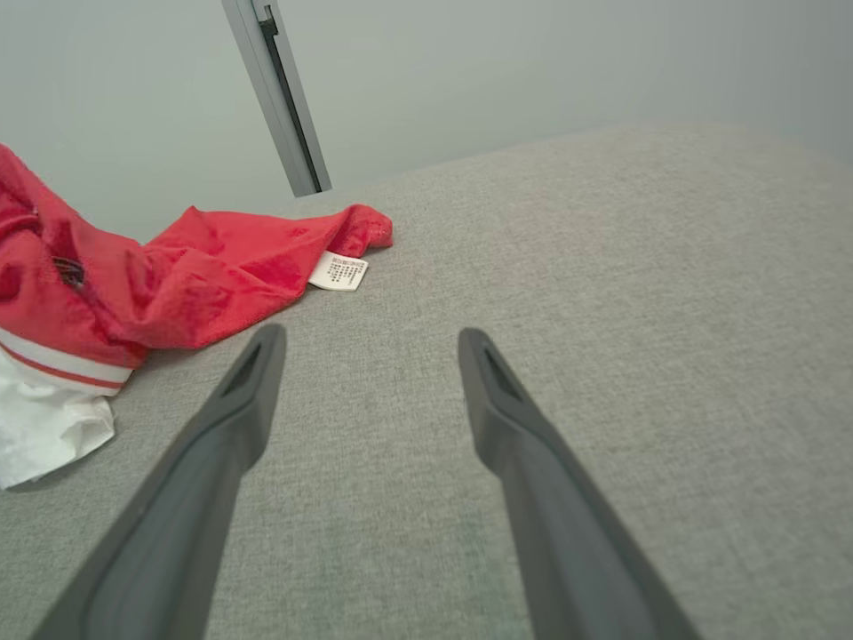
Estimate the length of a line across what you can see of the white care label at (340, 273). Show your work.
Real size ≈ 3.0 cm
Edges: (314, 267), (362, 279)
Apparent size = sqrt((362 - 314)^2 + (279 - 267)^2) = 49 px
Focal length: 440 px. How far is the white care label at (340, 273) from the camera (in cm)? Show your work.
Depth = focal length * real size / apparent size = 440 * 3.0 / 49 = 26.9 cm
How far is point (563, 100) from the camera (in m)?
0.621
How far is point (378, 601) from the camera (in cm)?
13.4
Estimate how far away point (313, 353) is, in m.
0.218
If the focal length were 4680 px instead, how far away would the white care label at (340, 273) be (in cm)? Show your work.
Depth = focal length * real size / apparent size = 4680 * 3.0 / 49 = 286.5 cm
